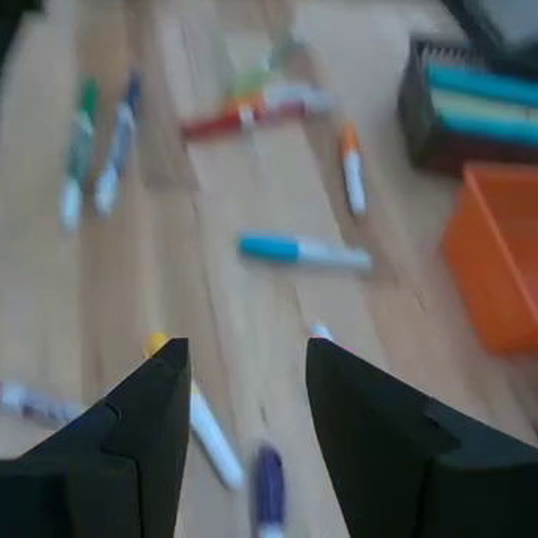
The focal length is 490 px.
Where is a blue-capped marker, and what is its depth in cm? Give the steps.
Location: (281, 248)
Edge pixels: (238, 244), (371, 258)
Size in pixels = √((371 − 238)² + (258 − 244)²) = 134 px
Actual size ≈ 8.9 cm
Depth = focal length × actual size ÷ size in pixels = 490 × 8.9 ÷ 134 = 32.5 cm
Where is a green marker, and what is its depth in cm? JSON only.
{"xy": [82, 129], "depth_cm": 33.3}
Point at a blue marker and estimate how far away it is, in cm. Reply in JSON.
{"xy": [105, 192], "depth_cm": 31.0}
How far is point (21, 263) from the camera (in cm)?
28.2
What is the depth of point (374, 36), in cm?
47.3
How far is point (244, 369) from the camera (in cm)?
26.9
